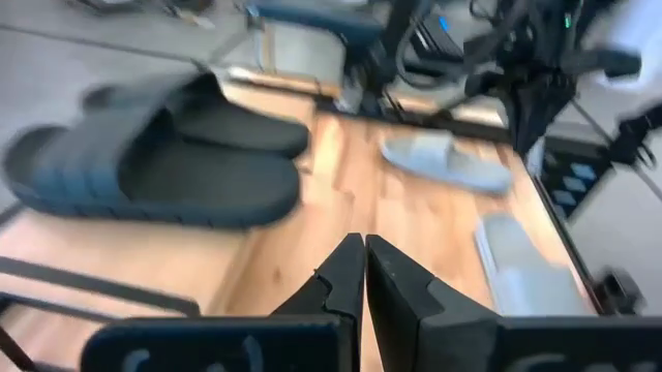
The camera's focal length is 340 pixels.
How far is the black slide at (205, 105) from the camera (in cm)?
38.1
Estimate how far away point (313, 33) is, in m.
1.008
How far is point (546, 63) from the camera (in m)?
0.329
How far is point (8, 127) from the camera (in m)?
1.970
